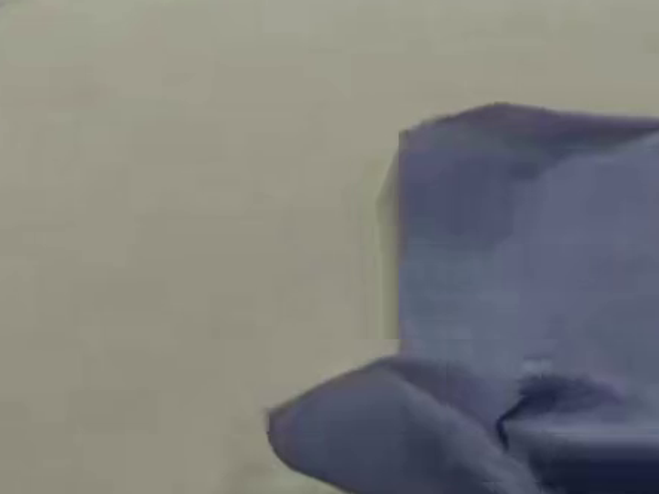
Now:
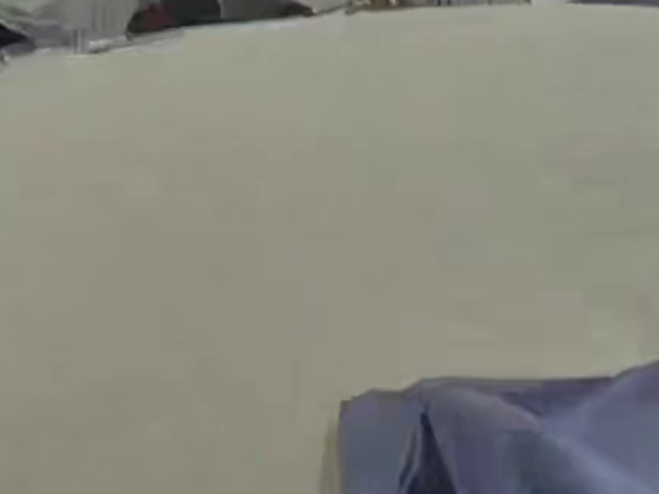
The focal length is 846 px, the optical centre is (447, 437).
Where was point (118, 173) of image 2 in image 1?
[114, 68]
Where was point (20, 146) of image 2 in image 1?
[16, 55]
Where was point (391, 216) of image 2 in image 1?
[423, 86]
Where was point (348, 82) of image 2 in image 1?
out of view
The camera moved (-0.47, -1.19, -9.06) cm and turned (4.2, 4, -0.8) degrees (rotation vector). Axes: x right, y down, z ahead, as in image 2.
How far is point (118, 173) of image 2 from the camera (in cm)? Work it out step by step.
Same point in image 1: (114, 68)
Lens distortion: too large to triangulate
Depth by eye: about 60.4 cm
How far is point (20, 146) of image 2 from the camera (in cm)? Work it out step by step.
Same point in image 1: (16, 55)
Lens distortion: too large to triangulate
Depth by eye: about 69.3 cm
